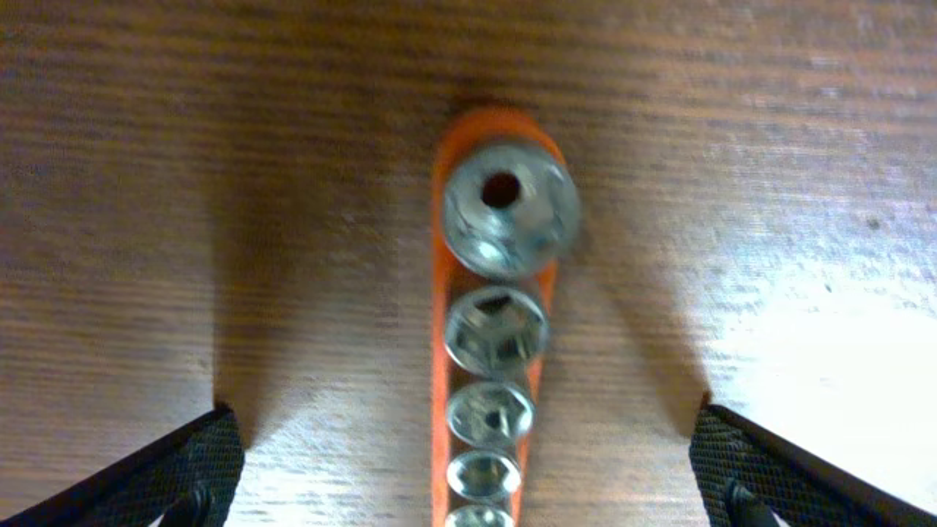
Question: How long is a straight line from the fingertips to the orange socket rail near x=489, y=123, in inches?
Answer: 2.4 inches

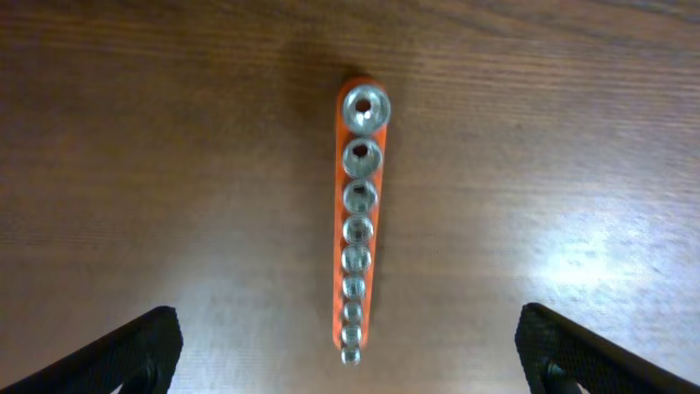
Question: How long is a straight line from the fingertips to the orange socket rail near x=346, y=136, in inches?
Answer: 2.4 inches

